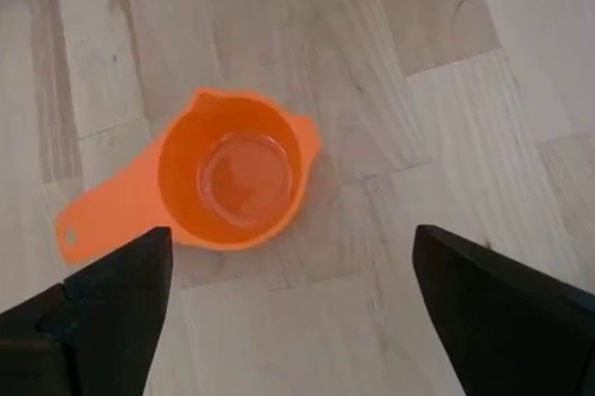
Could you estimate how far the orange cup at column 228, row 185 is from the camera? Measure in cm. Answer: Roughly 23.8 cm
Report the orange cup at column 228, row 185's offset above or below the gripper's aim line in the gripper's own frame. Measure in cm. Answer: Down 3.7 cm
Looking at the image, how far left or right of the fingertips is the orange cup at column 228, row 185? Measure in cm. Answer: Left 2.2 cm
